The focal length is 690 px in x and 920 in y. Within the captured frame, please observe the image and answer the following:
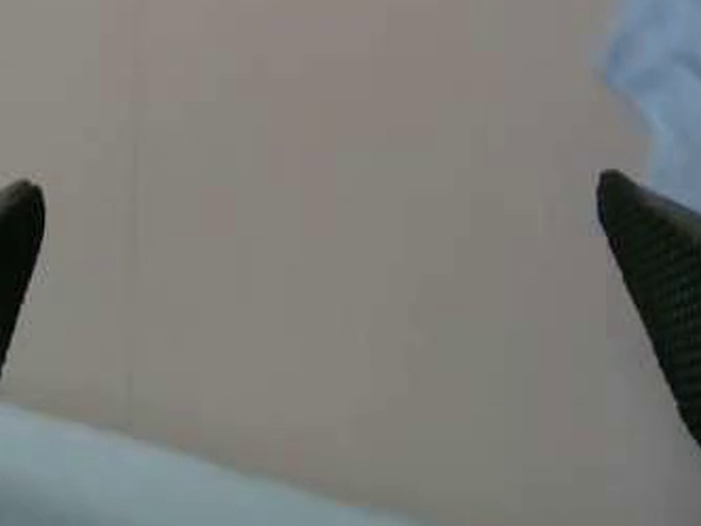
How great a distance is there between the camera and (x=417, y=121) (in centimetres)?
61.3

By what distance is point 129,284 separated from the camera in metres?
0.718

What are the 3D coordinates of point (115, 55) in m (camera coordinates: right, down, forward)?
(-0.244, -0.161, 0.680)

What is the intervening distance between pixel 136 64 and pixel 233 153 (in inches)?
4.99

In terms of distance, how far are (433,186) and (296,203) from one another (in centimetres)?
13.0

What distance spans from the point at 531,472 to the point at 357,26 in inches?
12.95

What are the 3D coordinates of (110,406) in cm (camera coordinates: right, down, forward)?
(-26.7, 12.0, 74.4)

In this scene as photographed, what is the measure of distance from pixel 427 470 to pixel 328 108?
0.866 ft

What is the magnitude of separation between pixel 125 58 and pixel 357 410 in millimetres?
354

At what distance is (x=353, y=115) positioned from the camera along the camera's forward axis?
62.8 cm

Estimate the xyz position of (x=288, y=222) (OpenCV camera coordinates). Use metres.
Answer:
(-0.062, -0.029, 0.662)

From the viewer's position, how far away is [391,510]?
665 millimetres

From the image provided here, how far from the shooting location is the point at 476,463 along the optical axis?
0.637 meters

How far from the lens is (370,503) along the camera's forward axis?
669 millimetres

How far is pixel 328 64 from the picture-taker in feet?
2.060

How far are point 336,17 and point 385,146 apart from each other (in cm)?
9.8

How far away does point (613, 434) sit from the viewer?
60.3 cm

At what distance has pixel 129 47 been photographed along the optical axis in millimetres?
675
